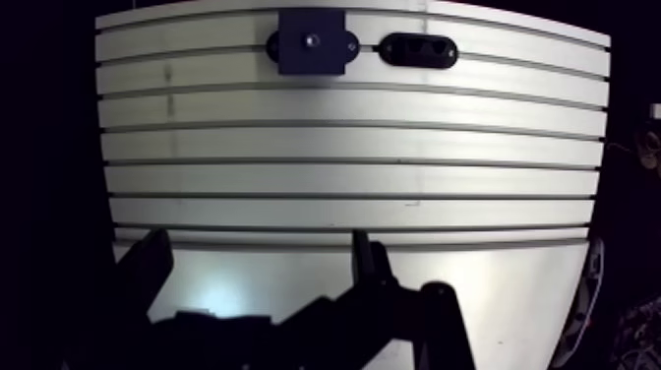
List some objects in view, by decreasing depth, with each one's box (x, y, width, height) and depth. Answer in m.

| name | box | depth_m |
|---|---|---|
| black oval plastic part | [266, 31, 94, 32] | 0.450 |
| black oval plastic part | [376, 32, 83, 37] | 0.431 |

